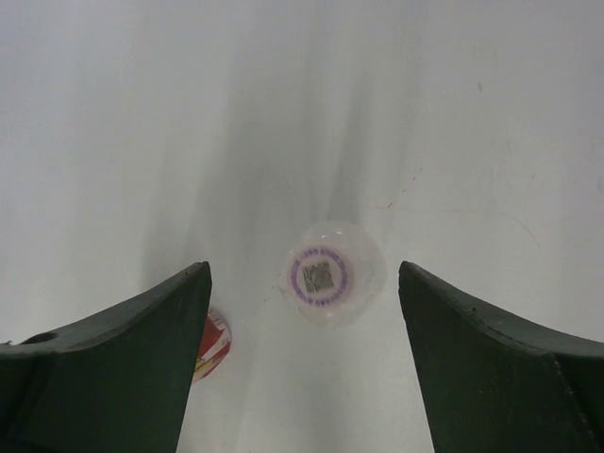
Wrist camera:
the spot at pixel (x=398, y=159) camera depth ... 36 centimetres
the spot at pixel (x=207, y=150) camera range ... 40 centimetres
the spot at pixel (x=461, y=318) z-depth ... 9 centimetres
